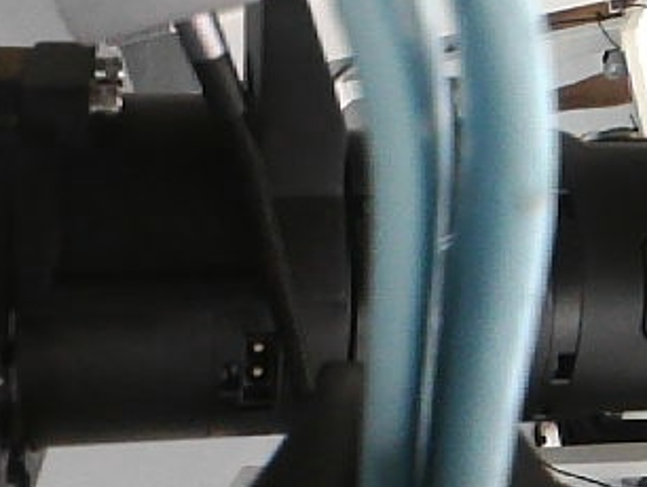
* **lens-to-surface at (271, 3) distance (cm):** 17.9
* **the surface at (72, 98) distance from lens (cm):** 18.3
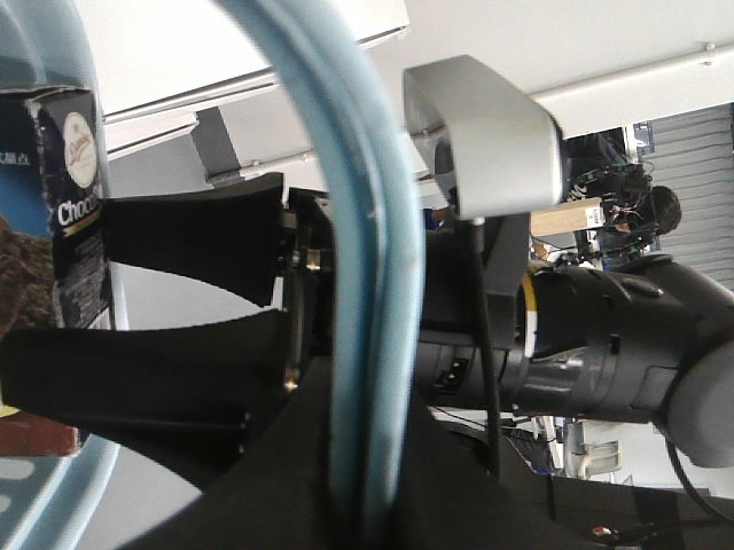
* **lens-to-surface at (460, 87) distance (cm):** 16.7
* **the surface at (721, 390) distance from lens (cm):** 21.0
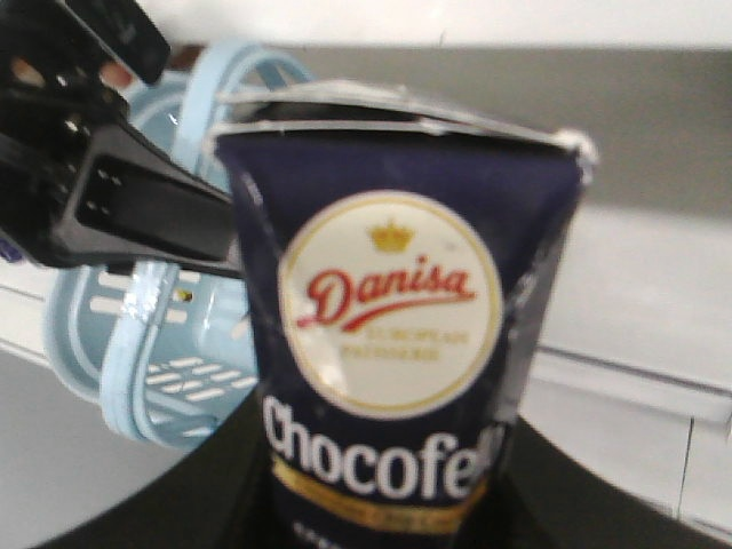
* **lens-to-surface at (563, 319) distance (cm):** 43.3
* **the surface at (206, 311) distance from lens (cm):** 47.2
